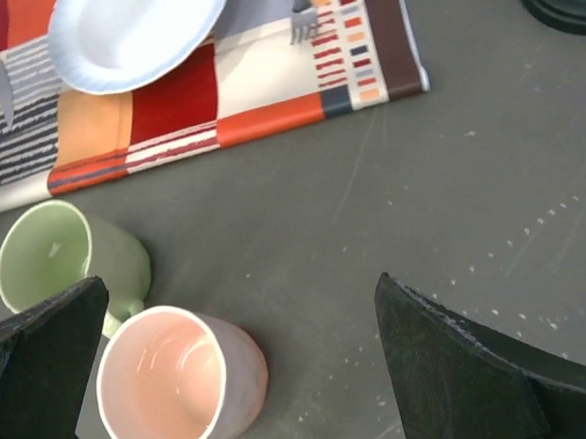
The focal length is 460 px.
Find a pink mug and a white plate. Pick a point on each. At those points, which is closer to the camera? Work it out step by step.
Pink mug: at (181, 374), depth ≈ 34.3 cm
White plate: at (138, 6), depth ≈ 47.2 cm
Comparison: 34.3 < 47.2
Closer to the camera: pink mug
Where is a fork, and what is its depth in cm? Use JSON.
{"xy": [302, 9], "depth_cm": 41.2}
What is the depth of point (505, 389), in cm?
7.6
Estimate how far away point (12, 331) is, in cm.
9.5
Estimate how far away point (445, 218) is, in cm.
32.1
